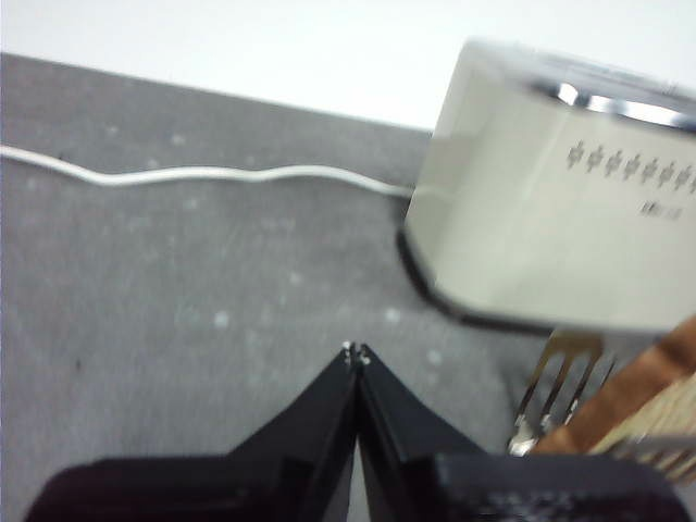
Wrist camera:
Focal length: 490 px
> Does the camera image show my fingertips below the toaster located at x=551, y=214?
yes
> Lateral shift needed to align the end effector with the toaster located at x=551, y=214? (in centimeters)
right by 12.7 cm
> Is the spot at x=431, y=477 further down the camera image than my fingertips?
yes
